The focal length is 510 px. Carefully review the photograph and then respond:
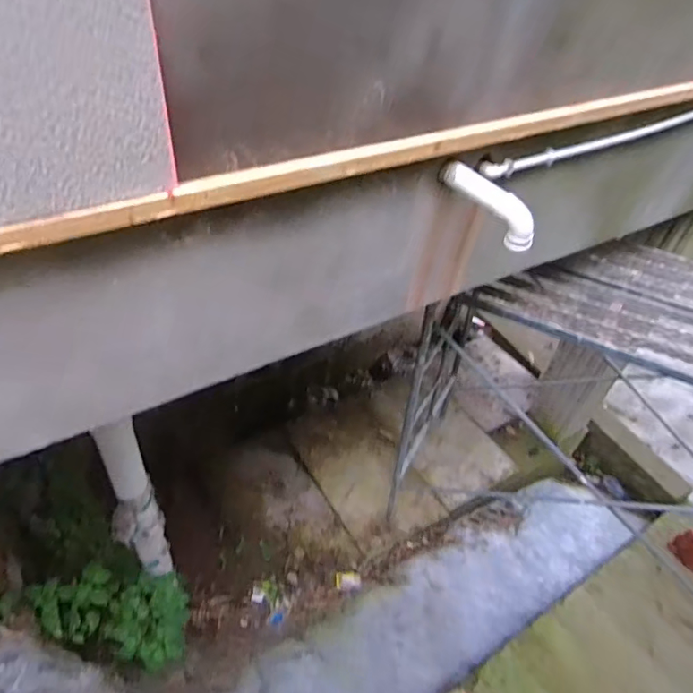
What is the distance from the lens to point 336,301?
1.204 meters

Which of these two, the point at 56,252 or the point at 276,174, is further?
the point at 276,174

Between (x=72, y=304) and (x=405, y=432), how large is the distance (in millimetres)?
1741

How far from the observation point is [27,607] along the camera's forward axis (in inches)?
67.29

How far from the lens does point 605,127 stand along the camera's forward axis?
144.7 centimetres

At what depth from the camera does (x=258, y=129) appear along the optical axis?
2.728ft

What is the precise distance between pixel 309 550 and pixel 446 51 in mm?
2481

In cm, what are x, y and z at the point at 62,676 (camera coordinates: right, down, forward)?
(-93.0, 108.0, 167.0)

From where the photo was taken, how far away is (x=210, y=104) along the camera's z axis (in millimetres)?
766

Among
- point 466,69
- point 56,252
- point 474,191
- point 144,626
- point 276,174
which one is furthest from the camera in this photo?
point 144,626

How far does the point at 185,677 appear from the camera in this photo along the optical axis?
1.967 metres

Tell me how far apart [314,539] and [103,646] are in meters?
1.106

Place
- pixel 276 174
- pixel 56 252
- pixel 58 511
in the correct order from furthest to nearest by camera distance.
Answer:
pixel 58 511, pixel 276 174, pixel 56 252

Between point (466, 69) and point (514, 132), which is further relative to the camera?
point (514, 132)

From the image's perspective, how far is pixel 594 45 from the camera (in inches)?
43.66

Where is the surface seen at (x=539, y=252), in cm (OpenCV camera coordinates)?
(64.2, -31.4, 169.7)

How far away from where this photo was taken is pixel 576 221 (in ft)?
5.620

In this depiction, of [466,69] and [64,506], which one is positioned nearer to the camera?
[466,69]

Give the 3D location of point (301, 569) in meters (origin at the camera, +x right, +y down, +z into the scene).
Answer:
(-0.237, 1.173, 2.680)

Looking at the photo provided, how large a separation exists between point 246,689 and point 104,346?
1.661 meters

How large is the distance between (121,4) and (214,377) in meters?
0.696

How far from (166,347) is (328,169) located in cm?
46.2

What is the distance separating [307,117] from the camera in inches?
34.01
